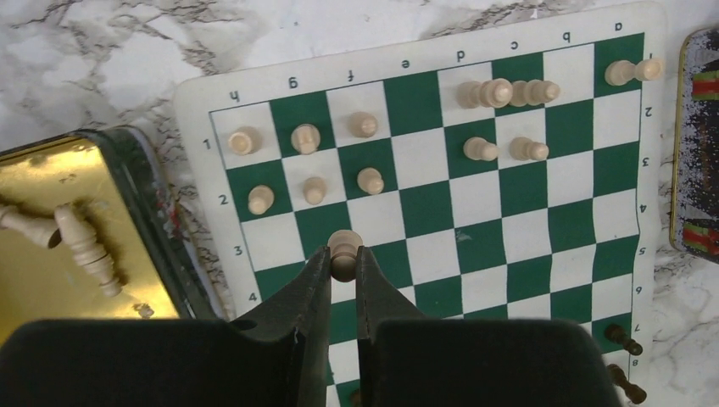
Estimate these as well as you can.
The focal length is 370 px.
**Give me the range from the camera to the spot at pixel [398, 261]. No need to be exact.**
~27 centimeters

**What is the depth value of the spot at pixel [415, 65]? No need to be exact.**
~24 centimeters

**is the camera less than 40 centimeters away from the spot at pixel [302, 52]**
yes

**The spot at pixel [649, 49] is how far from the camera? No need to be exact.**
~25 centimeters

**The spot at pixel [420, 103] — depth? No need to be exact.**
~24 centimeters

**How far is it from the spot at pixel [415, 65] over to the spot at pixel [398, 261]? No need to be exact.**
~14 centimeters

